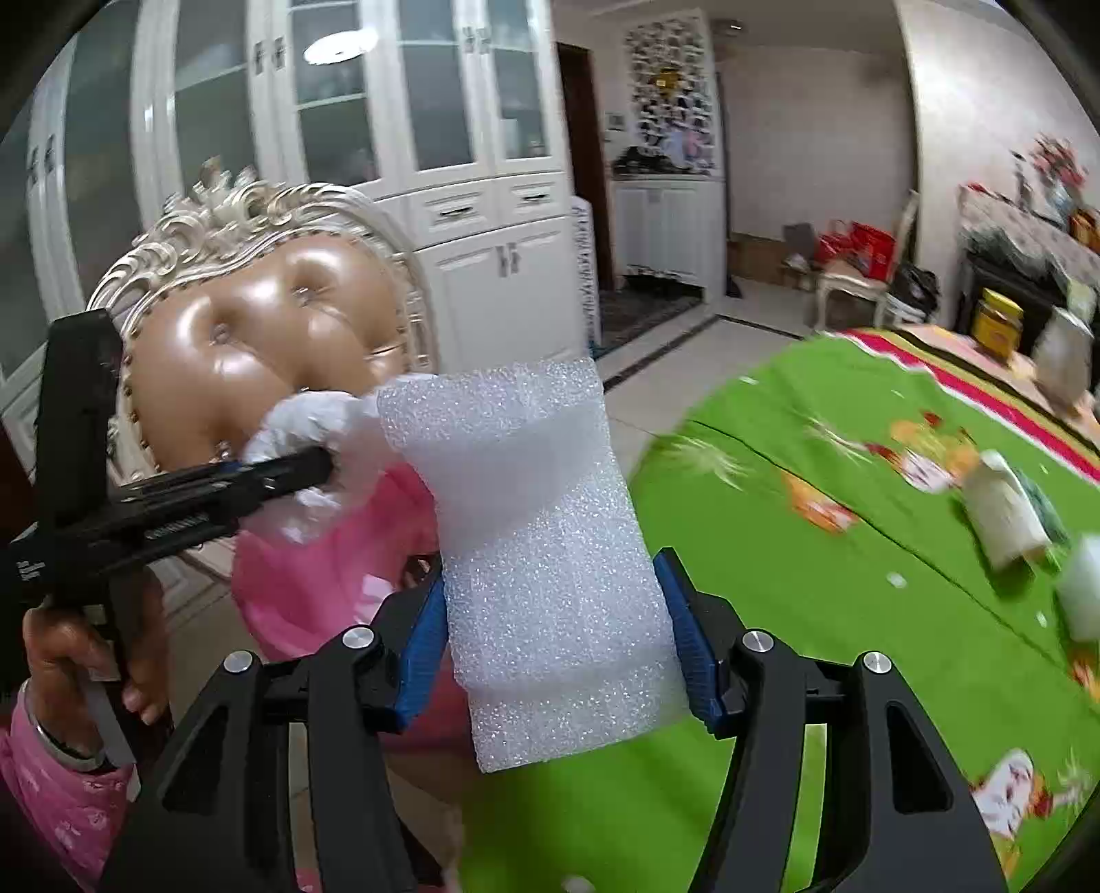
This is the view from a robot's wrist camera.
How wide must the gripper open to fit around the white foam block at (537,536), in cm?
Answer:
roughly 5.0 cm
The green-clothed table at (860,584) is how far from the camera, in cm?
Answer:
Estimated at 19.2 cm.
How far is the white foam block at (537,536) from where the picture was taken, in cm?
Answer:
Approximately 10.0 cm.
